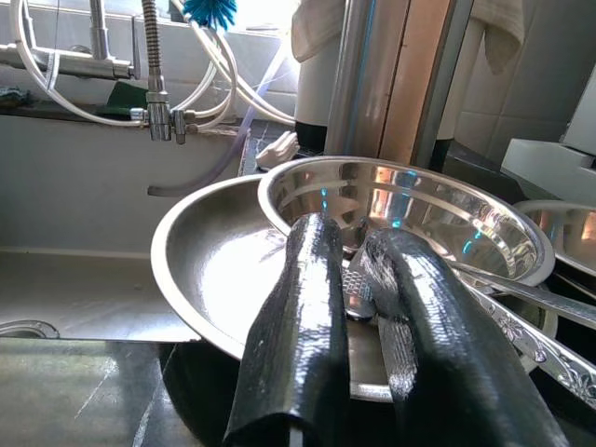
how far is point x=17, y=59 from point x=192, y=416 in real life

0.568 m

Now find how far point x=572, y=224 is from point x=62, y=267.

0.652 m

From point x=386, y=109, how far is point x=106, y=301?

0.455 m

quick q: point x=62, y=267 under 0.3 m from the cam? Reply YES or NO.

NO

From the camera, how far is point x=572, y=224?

0.253 m

